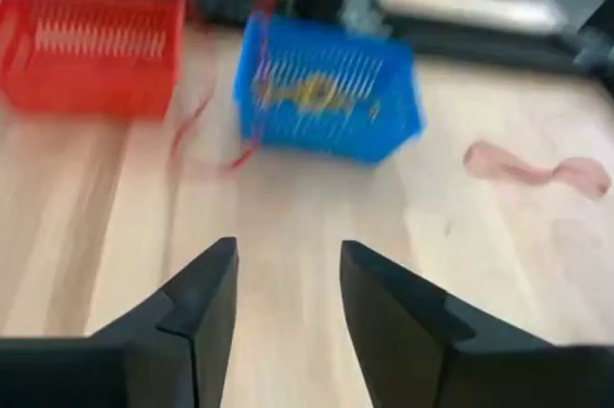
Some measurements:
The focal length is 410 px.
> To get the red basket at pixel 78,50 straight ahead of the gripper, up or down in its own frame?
Move up.
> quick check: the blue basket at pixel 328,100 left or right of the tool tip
For the blue basket at pixel 328,100, it's right.
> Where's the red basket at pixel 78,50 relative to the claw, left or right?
Left!
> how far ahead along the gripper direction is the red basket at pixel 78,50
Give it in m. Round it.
Close to 0.31 meters.
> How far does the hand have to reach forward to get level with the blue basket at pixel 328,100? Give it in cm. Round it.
30 centimeters ahead.
